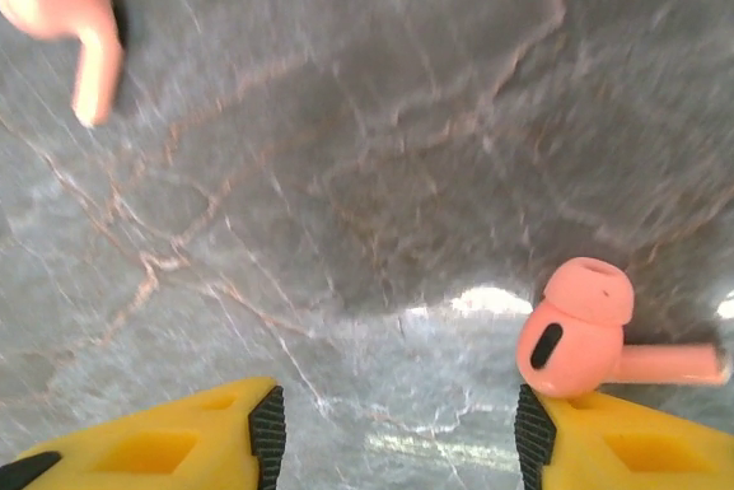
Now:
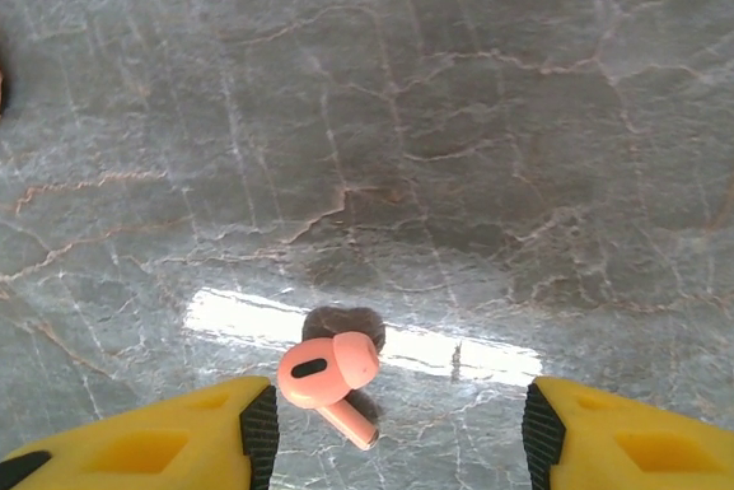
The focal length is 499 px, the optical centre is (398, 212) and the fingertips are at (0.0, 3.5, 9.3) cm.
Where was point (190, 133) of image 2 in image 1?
out of view
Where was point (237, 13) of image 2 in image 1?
out of view
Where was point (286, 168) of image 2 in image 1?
out of view
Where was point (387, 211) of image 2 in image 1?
[637, 0]
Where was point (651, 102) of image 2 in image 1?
out of view
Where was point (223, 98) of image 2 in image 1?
out of view
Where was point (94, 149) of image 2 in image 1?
[222, 51]
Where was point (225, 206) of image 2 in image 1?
[391, 73]
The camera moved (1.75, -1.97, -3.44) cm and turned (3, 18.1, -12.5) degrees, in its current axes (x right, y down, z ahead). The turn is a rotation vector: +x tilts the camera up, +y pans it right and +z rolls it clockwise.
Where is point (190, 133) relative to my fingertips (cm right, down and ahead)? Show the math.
Same point in image 1: out of view, so can't triangulate
Depth ≈ 10.9 cm
Right of the camera = (x - centre x) × depth / focal length = (190 - 398) × 10.9 / 499 = -4.5 cm
Down from the camera = (y - centre y) × depth / focal length = (133 - 212) × 10.9 / 499 = -1.7 cm
From the fingertips = (right, down, depth) - fingertips = (-4.5, -1.7, 10.9) - (0.0, 3.5, 9.3) = (-4.5, -5.2, 1.6) cm
Is that point where the fingertips would close? no
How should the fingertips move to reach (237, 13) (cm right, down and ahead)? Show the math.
Same point in image 1: out of view, so can't triangulate
Depth ≈ 10.1 cm
Right of the camera = (x - centre x) × depth / focal length = (237 - 398) × 10.1 / 499 = -3.3 cm
Down from the camera = (y - centre y) × depth / focal length = (13 - 212) × 10.1 / 499 = -4.0 cm
From the fingertips = (right, down, depth) - fingertips = (-3.3, -4.0, 10.1) - (0.0, 3.5, 9.3) = (-3.3, -7.5, 0.8) cm
Is that point where the fingertips would close? no
